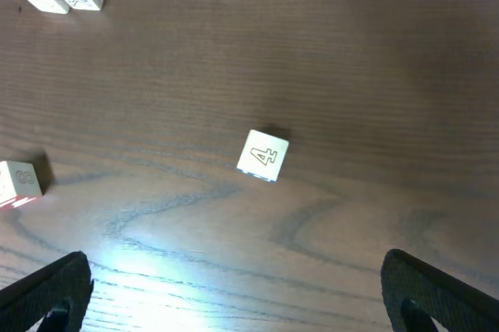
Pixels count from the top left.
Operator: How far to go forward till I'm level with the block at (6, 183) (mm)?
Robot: 130mm
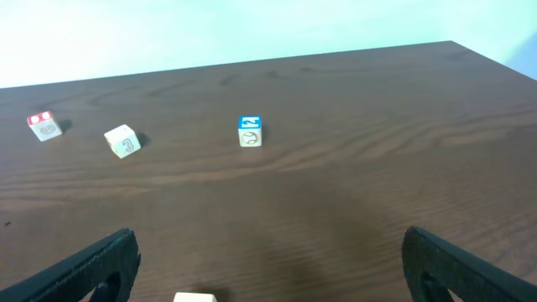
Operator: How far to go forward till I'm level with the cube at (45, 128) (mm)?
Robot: 299mm
